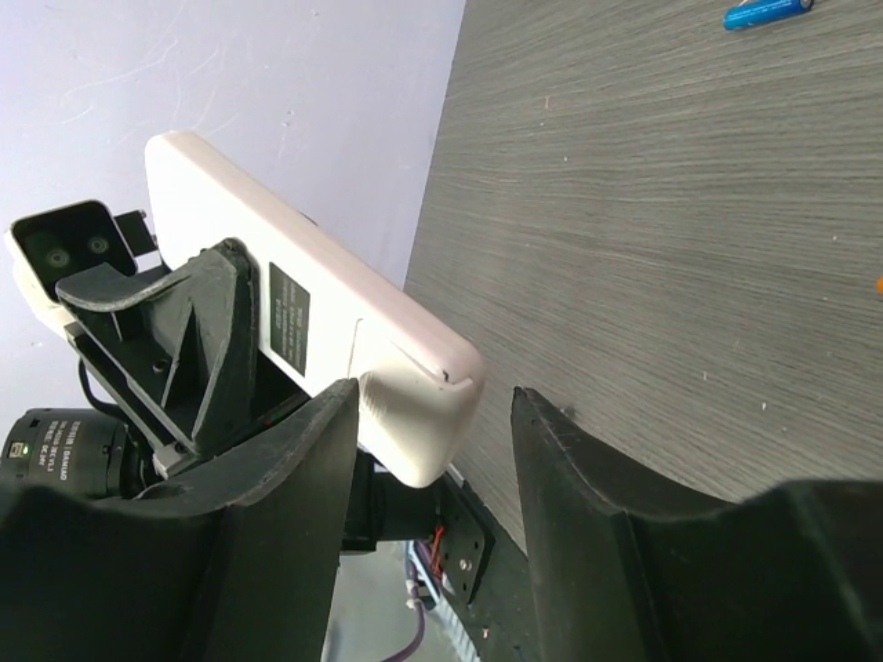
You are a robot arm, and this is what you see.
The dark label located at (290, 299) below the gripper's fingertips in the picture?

no

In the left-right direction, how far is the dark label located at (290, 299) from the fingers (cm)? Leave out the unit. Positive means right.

-4.1

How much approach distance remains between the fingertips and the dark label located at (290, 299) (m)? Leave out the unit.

0.023

